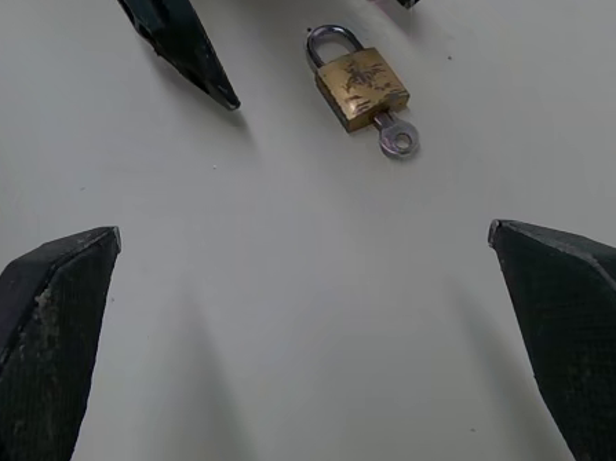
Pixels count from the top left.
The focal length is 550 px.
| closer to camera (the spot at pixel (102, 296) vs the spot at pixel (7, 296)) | the spot at pixel (7, 296) |
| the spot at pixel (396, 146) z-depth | 7.1 in |
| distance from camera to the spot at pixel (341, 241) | 6.7 in |
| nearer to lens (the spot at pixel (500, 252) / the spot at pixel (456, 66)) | the spot at pixel (500, 252) |
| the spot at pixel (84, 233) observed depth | 3.7 in |
